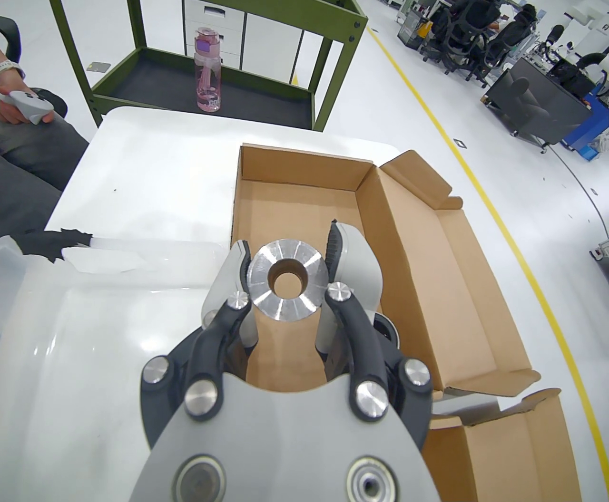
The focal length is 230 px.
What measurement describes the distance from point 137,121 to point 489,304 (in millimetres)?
694

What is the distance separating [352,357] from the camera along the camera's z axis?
6.9cm

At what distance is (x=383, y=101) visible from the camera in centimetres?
201.9

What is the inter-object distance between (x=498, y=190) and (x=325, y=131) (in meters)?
1.518

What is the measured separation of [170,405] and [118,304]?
0.830 ft

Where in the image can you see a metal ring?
(290,307)

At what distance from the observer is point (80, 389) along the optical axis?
207 mm

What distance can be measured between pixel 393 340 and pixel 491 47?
4.371 metres

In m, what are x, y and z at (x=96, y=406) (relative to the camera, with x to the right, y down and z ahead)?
(-0.195, 0.160, 0.204)

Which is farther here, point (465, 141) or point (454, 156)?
point (465, 141)

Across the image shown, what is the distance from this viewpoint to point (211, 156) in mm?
387

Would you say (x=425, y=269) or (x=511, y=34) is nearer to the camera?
(x=425, y=269)

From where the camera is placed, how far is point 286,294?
0.967 feet

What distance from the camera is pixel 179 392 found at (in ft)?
0.223

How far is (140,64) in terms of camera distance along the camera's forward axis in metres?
0.769

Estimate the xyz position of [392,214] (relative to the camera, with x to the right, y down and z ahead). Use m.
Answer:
(0.133, -0.038, 0.314)

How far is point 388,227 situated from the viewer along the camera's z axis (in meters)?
0.317

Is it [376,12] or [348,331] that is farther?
[376,12]
